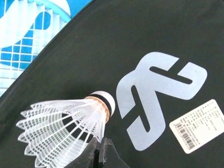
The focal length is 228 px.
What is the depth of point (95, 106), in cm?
18.7
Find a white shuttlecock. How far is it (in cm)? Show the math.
Pixel: (64, 126)
Opposite edges: (25, 148), (108, 110)
Apparent size = sqrt((108 - 25)^2 + (148 - 110)^2) = 91 px
Physical size: about 7.6 cm
Distance from the camera = focal length * physical size / apparent size = 228 * 7.6 / 91 = 19.0 cm
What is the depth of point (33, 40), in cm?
22.1
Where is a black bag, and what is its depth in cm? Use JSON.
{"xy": [178, 49], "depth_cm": 23.7}
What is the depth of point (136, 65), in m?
0.226
